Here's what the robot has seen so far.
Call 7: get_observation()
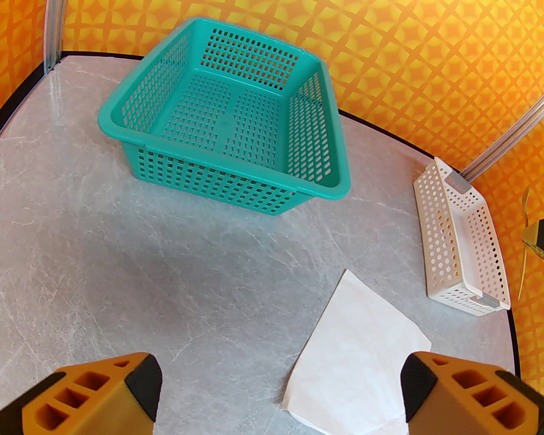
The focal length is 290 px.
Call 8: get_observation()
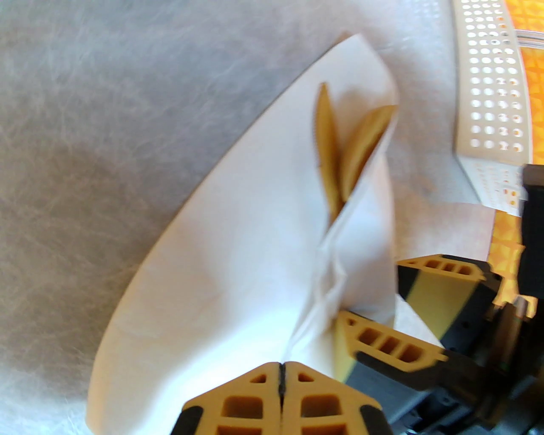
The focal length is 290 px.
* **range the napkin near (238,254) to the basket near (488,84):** 28.3 cm
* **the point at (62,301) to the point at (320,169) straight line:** 10.9 cm
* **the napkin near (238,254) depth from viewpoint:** 10.3 cm
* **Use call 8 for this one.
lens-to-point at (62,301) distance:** 6.7 cm
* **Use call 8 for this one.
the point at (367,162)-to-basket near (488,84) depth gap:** 6.9 cm
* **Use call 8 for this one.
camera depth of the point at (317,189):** 12.0 cm
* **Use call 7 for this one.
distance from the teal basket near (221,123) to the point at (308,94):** 15.2 cm
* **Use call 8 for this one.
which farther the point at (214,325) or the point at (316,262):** the point at (316,262)
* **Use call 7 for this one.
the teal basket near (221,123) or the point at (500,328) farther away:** the point at (500,328)
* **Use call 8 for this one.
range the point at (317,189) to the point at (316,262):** 3.2 cm
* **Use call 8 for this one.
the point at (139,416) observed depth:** 8.7 cm
